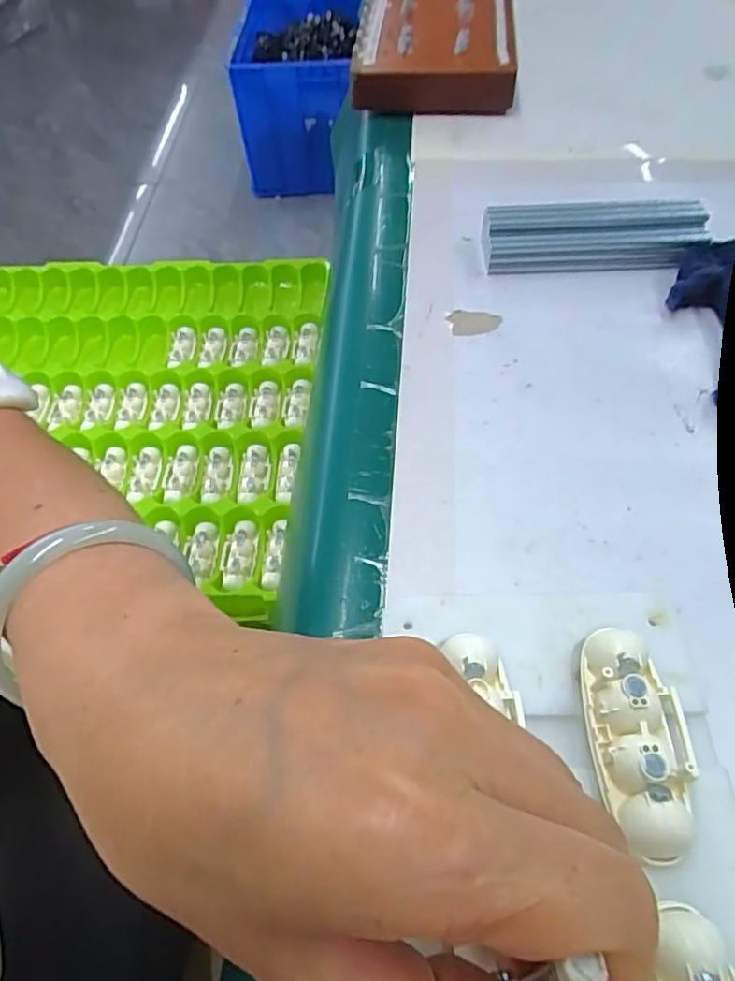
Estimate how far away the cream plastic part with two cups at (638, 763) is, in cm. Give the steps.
Edge pixels: (612, 628), (670, 866)
Real size ≈ 7.0 cm
Size in the image = √((670 - 612)² + (866 - 628)²) = 245 px
Focal length ≈ 620 px
Distance from the camera = focal length · real size / size in the image = 620 · 7.0 / 245 = 17.7 cm
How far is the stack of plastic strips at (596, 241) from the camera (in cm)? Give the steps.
Edge pixels: (481, 243), (710, 234)
Real size ≈ 12.7 cm
Size in the image = √((710 - 481)² + (243 - 234)²) = 229 px
Distance from the camera = focal length · real size / size in the image = 620 · 12.7 / 229 = 34.4 cm
